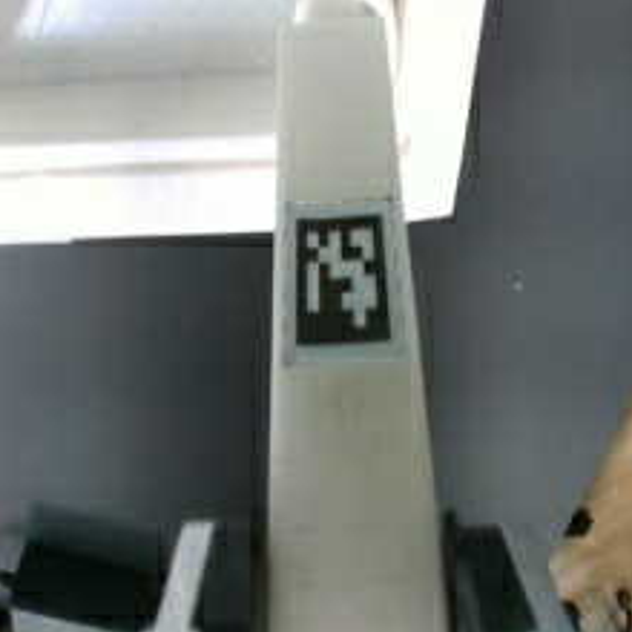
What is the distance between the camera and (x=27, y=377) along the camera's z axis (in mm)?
307

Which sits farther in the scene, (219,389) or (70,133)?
(219,389)

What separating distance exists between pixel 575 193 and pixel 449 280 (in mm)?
69

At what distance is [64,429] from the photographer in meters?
0.335

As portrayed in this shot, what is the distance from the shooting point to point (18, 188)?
0.646ft

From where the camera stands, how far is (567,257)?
0.836 feet

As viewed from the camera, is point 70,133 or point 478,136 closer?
point 70,133

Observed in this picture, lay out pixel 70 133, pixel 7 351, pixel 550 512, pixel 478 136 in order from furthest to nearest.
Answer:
pixel 550 512 → pixel 7 351 → pixel 478 136 → pixel 70 133

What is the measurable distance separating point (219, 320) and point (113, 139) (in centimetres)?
10.5

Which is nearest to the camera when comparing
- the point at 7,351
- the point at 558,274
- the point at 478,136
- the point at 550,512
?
the point at 478,136

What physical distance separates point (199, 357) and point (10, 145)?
0.430 ft

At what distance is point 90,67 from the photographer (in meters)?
0.201

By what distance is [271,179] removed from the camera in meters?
0.194

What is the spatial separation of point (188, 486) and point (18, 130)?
0.719ft

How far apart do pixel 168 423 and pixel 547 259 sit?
10.15 inches

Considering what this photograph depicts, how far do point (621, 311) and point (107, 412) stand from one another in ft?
1.117

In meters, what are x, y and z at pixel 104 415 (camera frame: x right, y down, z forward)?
(-0.150, 0.040, 0.327)

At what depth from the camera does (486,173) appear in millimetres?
229

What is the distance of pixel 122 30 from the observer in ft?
0.636

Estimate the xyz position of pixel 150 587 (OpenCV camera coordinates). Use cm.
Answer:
(-16.5, 15.3, 45.9)

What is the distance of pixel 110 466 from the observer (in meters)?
0.359

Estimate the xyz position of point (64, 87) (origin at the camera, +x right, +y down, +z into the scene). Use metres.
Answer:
(-0.111, -0.057, 0.203)
